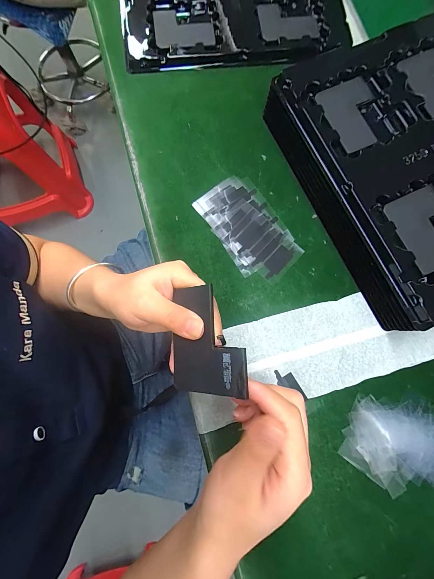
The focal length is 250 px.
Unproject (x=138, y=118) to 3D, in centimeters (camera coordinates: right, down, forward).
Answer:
(-9.7, -21.1, 31.0)

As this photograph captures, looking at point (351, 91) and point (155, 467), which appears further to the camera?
point (155, 467)

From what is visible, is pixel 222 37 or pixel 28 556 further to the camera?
pixel 222 37

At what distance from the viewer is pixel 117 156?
4.332 ft

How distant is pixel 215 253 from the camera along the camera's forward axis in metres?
0.282

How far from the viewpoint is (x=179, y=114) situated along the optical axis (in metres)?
0.313

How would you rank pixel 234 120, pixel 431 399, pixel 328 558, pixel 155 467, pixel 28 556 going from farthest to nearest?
pixel 155 467 > pixel 234 120 > pixel 431 399 > pixel 328 558 > pixel 28 556

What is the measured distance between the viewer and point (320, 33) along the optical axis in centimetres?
33.2

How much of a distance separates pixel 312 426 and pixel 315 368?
0.057 metres

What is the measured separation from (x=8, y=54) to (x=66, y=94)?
487 millimetres

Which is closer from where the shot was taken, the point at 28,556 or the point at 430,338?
the point at 28,556

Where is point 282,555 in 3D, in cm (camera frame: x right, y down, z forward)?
(6.1, 24.6, 23.2)

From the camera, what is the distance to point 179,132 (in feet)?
1.012

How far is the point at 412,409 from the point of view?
0.259 m

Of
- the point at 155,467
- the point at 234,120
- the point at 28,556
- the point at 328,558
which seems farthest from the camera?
the point at 155,467

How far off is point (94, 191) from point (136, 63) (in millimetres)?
1261

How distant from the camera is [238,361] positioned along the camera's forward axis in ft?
0.542

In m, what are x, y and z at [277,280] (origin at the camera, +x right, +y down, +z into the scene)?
(0.067, -0.010, 0.280)

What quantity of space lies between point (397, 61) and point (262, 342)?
0.336 metres

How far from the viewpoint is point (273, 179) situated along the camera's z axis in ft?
0.992

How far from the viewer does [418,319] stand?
0.758 ft

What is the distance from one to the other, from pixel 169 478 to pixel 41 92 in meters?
1.507

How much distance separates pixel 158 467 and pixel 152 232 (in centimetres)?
40.8
